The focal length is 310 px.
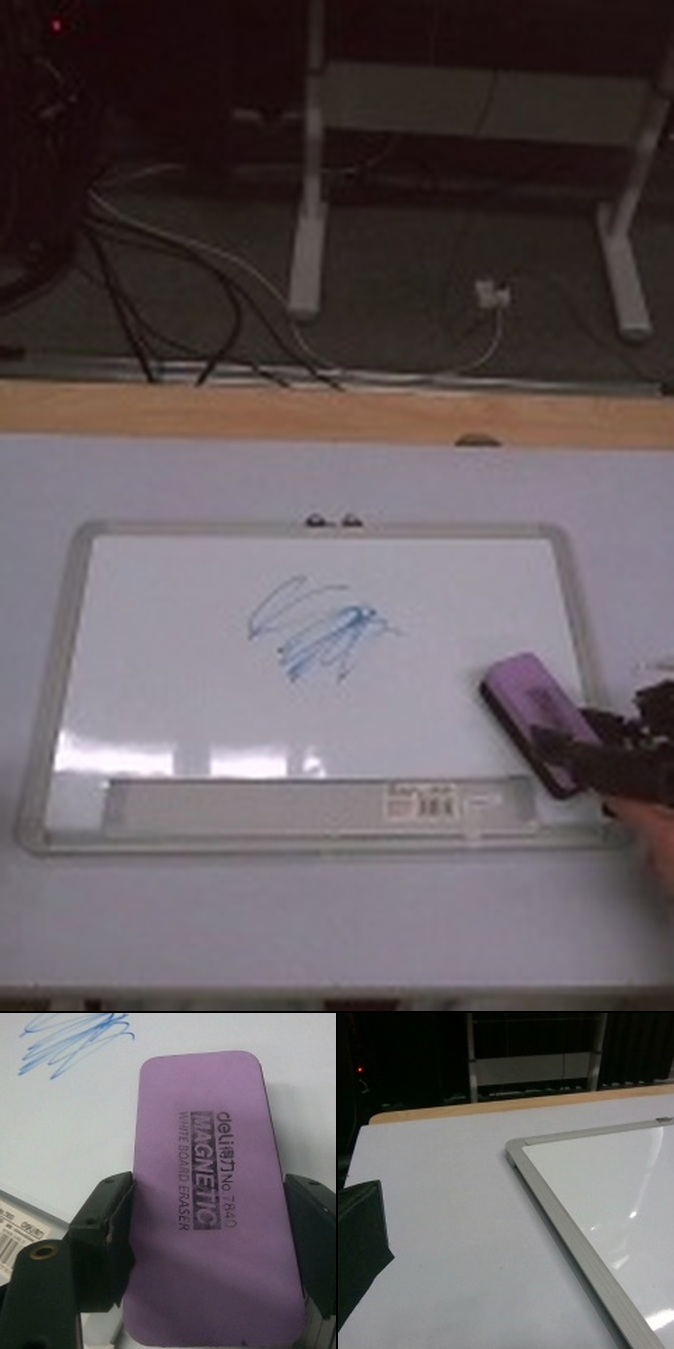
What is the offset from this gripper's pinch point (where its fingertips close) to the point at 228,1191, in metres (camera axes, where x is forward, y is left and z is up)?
(-0.027, -0.005, 0.003)

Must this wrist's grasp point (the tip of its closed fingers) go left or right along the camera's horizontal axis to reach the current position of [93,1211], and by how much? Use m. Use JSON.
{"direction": "left", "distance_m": 0.031}

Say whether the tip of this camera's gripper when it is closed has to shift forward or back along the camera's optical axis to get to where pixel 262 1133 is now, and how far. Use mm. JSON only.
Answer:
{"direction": "back", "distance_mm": 22}

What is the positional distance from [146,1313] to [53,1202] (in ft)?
0.376

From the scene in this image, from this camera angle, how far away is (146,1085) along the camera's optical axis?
0.103 m

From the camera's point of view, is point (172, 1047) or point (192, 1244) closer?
point (192, 1244)

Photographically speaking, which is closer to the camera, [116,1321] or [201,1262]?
[201,1262]

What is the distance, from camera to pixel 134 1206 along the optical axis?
89 millimetres

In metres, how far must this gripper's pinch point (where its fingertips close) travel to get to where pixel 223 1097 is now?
0.037

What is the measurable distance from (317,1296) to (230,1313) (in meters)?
0.022

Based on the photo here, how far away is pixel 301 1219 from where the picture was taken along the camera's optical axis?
8.0cm

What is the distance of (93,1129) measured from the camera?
0.619 ft

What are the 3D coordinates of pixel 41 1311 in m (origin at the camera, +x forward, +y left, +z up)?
(0.052, 0.021, -0.022)

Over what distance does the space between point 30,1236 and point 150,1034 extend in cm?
15.0

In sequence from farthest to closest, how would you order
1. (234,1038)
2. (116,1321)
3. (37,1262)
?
(234,1038)
(116,1321)
(37,1262)

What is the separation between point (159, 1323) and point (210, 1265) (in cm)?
2.0

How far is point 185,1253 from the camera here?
82mm

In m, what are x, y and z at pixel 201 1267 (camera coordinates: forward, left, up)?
(0.080, -0.009, -0.023)

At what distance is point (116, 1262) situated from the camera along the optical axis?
75 millimetres

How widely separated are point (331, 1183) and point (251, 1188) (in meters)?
0.059

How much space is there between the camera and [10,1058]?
0.263 metres

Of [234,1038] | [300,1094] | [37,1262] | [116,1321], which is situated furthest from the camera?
[234,1038]

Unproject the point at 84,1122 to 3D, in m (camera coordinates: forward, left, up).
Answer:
(0.194, 0.053, 0.037)

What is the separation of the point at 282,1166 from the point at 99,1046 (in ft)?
0.532

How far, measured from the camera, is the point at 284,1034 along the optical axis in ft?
0.543

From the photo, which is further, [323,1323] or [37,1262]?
[323,1323]

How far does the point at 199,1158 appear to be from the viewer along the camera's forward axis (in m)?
0.090
